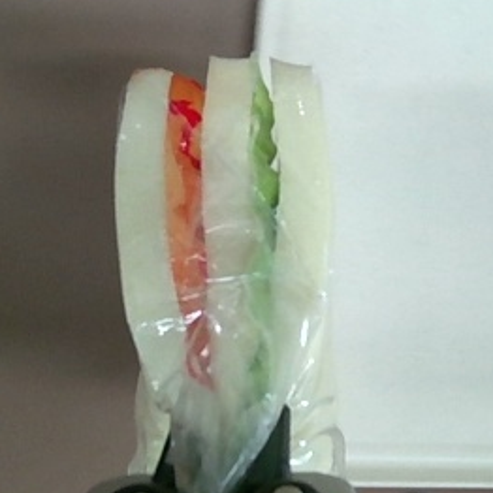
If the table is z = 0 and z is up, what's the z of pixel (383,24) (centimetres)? Its height is 0.0 cm.
